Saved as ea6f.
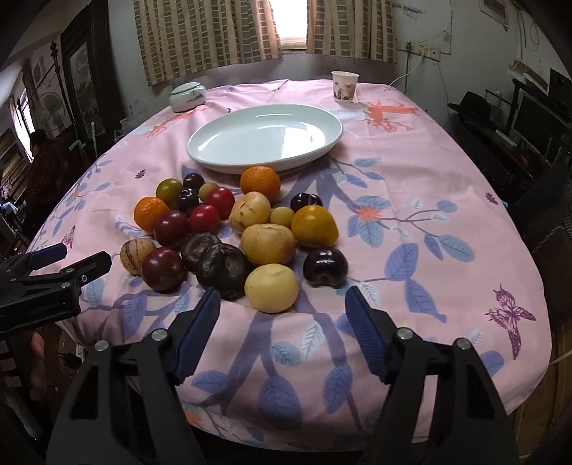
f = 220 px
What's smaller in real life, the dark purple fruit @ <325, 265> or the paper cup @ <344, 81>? dark purple fruit
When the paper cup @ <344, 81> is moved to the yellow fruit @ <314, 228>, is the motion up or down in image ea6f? down
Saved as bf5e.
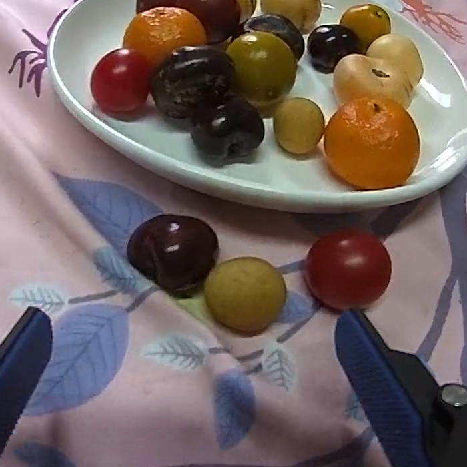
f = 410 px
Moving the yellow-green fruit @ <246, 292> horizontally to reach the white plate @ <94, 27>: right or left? left
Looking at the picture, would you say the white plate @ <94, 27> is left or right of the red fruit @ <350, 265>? left
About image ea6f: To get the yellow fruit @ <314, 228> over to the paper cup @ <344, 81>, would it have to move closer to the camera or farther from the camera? farther
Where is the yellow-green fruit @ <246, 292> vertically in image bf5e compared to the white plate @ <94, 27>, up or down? down
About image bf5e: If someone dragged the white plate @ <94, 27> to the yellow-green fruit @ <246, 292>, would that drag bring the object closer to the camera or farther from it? closer
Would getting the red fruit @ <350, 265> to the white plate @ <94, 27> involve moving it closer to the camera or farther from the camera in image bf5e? farther
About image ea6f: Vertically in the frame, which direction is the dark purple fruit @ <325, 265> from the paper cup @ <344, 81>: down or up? down
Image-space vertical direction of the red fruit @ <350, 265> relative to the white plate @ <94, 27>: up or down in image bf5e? down
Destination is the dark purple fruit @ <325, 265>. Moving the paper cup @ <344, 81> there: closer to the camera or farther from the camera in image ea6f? closer
